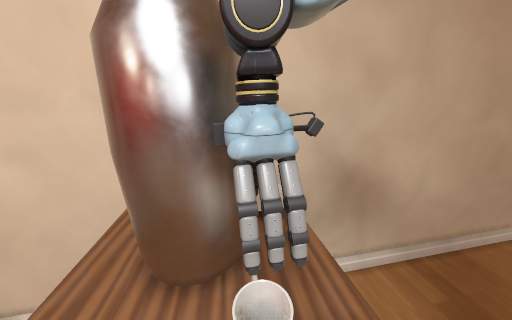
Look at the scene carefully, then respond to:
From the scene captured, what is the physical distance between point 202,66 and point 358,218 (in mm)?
1530

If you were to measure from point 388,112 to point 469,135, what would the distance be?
0.765m

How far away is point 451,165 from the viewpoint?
145.1 centimetres

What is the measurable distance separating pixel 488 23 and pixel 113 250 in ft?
7.414

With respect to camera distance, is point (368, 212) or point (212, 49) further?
point (368, 212)

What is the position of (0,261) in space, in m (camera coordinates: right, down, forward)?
(-1.390, 0.552, 1.023)

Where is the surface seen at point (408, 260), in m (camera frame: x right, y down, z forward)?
(1.264, 0.833, 1.559)

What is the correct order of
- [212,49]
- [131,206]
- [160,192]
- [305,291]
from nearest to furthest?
[212,49]
[160,192]
[131,206]
[305,291]

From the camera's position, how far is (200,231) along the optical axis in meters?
0.373

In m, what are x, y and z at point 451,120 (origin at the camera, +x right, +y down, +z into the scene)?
(1.386, -0.280, 1.333)

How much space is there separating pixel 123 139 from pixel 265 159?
0.818 feet

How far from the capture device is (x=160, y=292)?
15.90 inches

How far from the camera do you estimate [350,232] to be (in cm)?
144.5

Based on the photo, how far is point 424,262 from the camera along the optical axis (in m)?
1.536

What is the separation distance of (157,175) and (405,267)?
1.973 meters

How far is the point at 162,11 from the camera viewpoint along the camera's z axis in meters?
0.274

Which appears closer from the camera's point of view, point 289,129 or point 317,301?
point 289,129

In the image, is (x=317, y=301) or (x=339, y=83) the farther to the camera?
(x=339, y=83)

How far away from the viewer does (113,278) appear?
1.440 feet

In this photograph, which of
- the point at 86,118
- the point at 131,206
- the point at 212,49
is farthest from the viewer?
the point at 86,118

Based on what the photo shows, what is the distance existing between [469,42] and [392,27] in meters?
0.585

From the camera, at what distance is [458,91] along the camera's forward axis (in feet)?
4.191

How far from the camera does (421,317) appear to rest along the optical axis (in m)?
1.146
